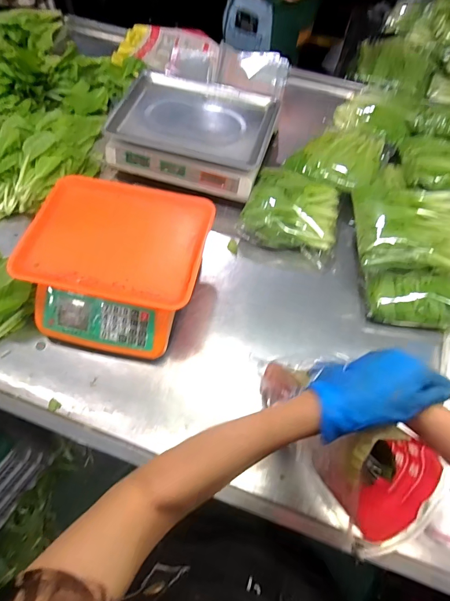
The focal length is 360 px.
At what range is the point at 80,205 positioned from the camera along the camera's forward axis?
65.8 centimetres

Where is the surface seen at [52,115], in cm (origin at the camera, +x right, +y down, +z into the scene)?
(-42.9, -46.1, 90.9)

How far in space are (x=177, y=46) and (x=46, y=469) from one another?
57.09 inches

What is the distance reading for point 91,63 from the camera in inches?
39.80

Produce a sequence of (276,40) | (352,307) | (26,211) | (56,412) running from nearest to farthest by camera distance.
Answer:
(56,412) → (352,307) → (26,211) → (276,40)

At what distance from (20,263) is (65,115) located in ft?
1.62

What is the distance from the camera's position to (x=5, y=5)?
45.64 inches

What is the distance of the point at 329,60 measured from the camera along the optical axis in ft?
4.45

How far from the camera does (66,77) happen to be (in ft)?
3.17

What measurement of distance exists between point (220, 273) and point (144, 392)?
0.27 meters

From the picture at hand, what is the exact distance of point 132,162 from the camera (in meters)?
0.79

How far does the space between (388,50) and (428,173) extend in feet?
1.95

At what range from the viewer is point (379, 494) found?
392 millimetres

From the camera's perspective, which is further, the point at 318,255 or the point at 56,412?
the point at 318,255

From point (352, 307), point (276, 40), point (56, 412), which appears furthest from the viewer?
point (276, 40)

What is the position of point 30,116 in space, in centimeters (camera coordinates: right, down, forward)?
(-46.8, -44.3, 88.0)

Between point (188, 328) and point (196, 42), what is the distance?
3.034 feet

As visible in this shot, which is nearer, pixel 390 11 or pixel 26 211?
pixel 26 211

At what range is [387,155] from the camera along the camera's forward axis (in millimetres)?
844

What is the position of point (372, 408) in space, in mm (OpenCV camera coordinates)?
(127, 93, 313)

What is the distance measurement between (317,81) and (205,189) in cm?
55.3

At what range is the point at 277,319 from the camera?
26.87 inches
